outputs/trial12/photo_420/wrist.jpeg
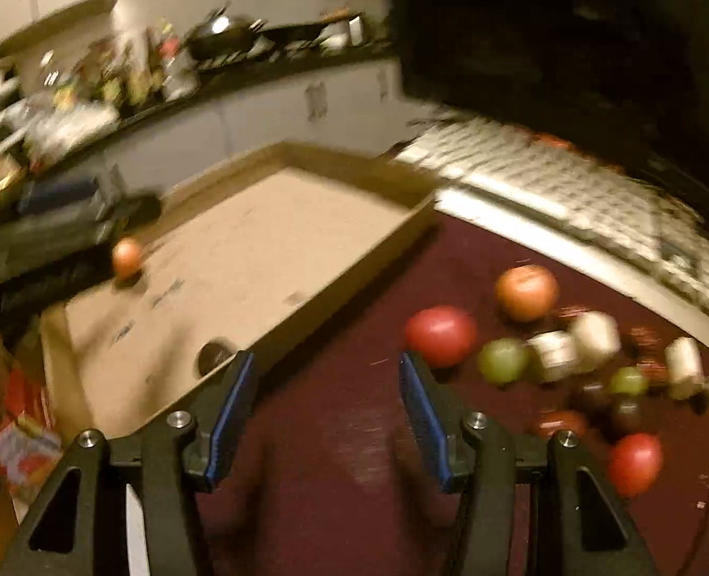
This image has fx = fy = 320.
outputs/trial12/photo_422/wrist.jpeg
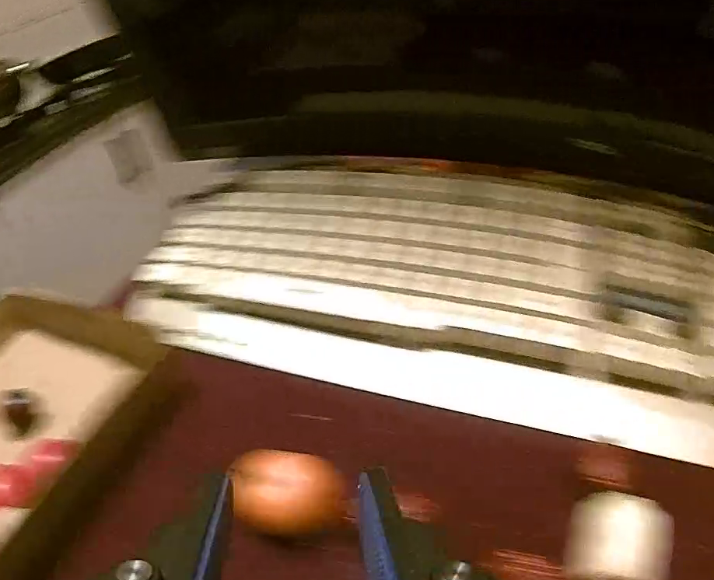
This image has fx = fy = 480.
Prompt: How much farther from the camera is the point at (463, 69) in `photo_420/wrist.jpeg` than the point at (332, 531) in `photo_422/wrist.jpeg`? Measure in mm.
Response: 129 millimeters

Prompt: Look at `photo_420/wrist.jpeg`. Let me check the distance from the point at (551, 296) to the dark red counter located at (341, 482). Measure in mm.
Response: approximately 149 millimeters

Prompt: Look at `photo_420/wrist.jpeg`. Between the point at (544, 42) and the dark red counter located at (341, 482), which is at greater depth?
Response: the point at (544, 42)

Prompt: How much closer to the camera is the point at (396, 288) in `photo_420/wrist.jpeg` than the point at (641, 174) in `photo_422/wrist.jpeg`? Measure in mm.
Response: 53 millimeters

